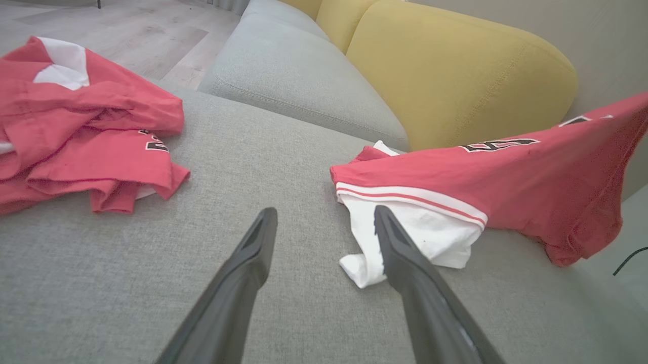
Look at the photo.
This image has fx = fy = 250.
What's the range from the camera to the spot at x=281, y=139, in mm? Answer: 324 mm.
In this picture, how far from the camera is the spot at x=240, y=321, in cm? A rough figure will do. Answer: 7 cm.
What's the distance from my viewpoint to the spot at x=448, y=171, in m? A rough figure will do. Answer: 0.24 m.
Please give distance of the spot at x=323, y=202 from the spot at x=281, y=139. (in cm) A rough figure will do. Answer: 12 cm.
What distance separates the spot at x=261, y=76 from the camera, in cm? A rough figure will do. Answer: 56 cm.
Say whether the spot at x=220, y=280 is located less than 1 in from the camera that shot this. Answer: No.
